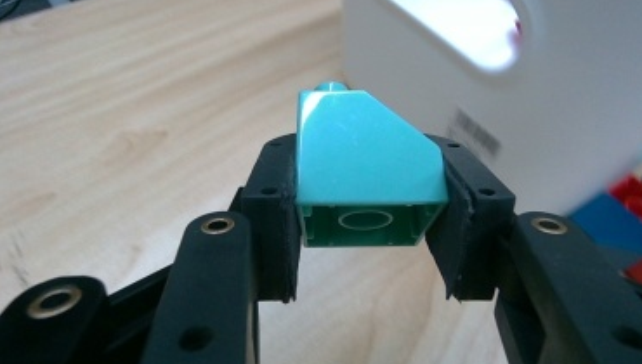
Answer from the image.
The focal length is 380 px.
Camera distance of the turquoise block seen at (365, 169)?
~7.6cm.
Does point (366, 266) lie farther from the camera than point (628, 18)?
Yes.
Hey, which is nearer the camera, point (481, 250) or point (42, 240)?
Point (481, 250).
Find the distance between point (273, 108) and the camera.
~24.9cm.
